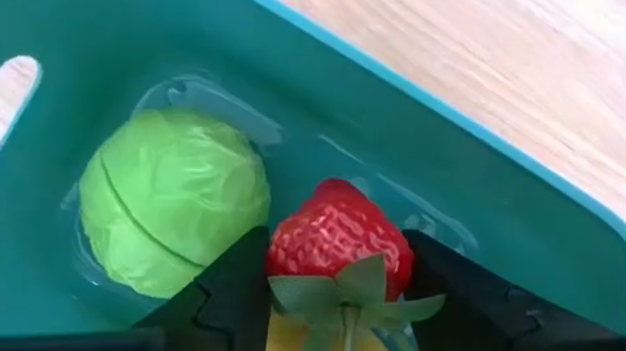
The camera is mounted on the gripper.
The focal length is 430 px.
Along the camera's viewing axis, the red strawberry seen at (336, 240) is 8.5 cm out.
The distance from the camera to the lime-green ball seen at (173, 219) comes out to 10.1 cm.
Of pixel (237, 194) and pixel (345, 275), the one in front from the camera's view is pixel (345, 275).
